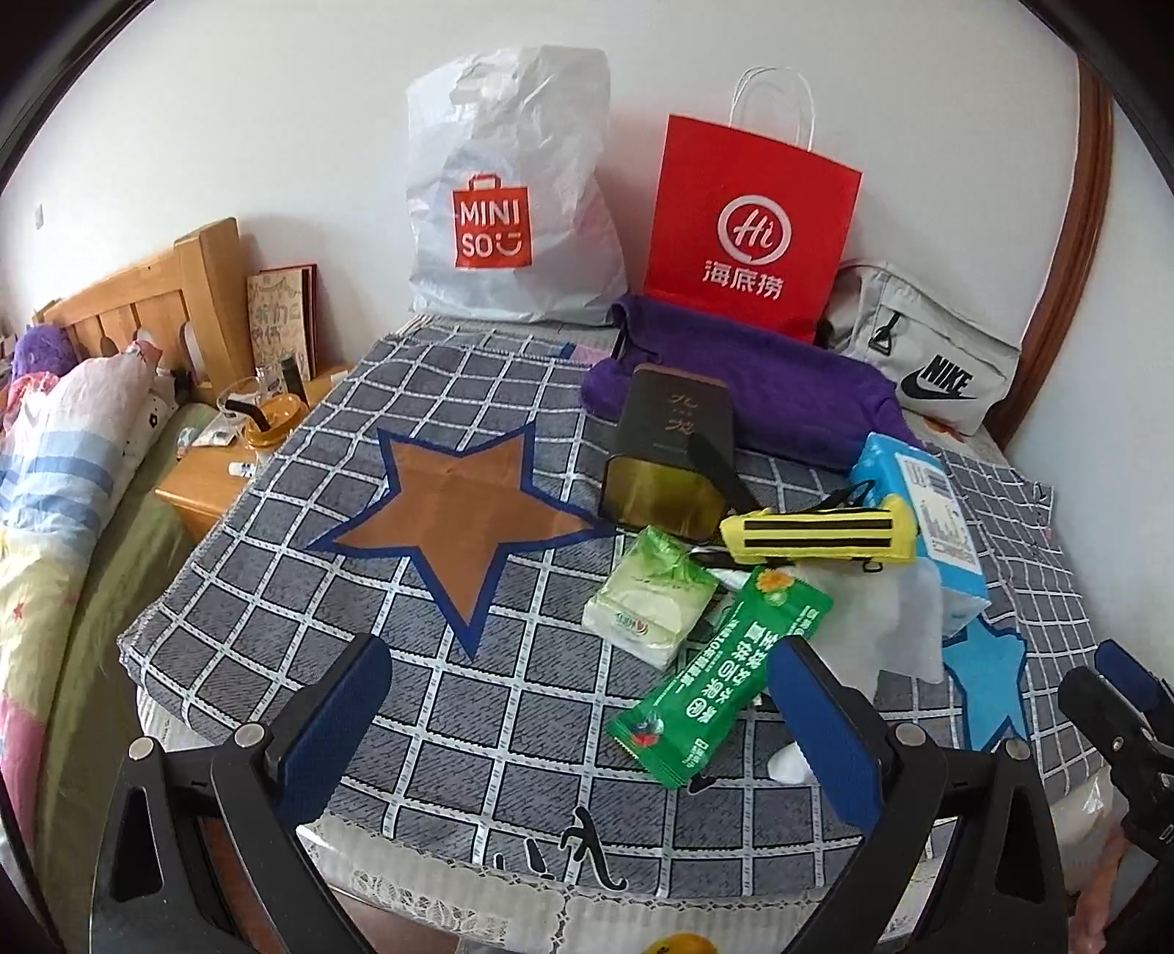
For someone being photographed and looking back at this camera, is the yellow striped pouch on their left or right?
left
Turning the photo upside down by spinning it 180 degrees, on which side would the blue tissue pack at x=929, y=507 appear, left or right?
left
